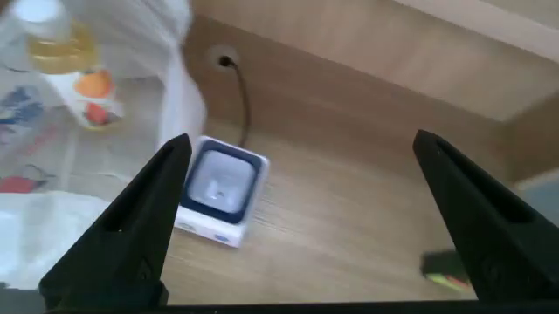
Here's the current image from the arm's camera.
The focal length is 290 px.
What's the z-distance of the scanner at column 218, row 188 from the camera in centimetres? Tell me briefly.
Roughly 33.4 cm from the viewpoint.

Which object, the bag at column 79, row 217 or the surface at column 245, row 140, has more distance to the camera? Answer in a sentence.
It would be the surface at column 245, row 140.

Estimate how far from the lens the surface at column 89, row 18 is. (in centimetres) Tell me briefly.
Estimated at 38.5 cm.

Find the depth of the surface at column 279, row 239. (in centimetres) Tell me briefly.
Looks like 39.2 cm.

What distance is the surface at column 33, row 75 from the camera at in centimetres? Tell me briefly.
Looks like 37.7 cm.

Straight-line distance, the bag at column 79, row 217 to the scanner at column 218, row 188 in centimetres? Answer in a sentence.
I get 13.8 cm.

How far is the surface at column 265, row 140 from where the picture was taken in centimetres? Answer in a sentence.
Its depth is about 45.1 cm.

